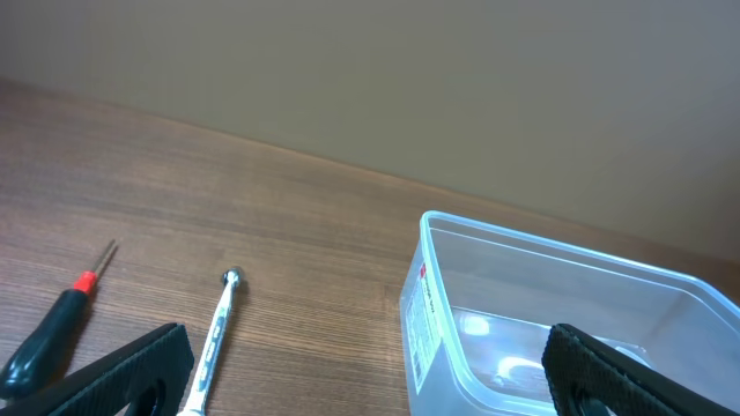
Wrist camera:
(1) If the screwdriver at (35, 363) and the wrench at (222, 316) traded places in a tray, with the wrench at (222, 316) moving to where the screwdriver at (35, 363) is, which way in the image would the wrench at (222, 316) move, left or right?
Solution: left
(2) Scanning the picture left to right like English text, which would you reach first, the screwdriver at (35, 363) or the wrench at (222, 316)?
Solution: the screwdriver
